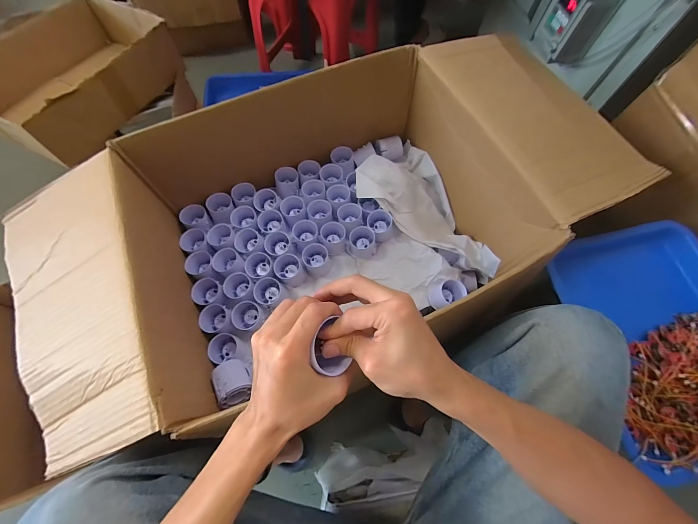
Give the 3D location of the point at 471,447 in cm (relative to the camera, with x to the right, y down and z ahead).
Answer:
(14.2, 21.5, 34.7)

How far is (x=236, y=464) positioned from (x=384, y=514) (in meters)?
0.338

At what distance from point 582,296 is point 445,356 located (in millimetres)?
703

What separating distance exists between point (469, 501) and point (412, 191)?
1.804 feet

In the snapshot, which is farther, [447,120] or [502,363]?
[447,120]

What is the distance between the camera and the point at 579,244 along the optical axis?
71.9 cm

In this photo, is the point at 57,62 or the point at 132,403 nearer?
the point at 132,403

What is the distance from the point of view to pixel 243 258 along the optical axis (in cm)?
59.8

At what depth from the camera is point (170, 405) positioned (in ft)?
1.084

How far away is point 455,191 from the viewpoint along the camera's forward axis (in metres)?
0.662

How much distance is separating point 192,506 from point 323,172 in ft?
1.959

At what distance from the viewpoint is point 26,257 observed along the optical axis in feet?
1.448

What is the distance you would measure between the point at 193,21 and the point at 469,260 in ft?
4.145

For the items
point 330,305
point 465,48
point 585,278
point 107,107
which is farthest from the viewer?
point 585,278

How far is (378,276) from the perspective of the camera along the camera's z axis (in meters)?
0.625

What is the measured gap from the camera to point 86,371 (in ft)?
1.182

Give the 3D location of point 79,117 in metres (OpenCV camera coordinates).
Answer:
(-0.563, -0.302, 0.624)

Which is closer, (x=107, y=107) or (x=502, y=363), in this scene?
(x=502, y=363)

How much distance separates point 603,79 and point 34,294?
1.277 m

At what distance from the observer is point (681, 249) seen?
50.1 centimetres

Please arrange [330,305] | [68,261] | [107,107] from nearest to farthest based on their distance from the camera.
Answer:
[330,305]
[68,261]
[107,107]

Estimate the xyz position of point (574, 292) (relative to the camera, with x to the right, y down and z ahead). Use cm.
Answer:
(57.6, 7.7, 76.2)

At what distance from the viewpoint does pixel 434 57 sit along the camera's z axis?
54.2 cm
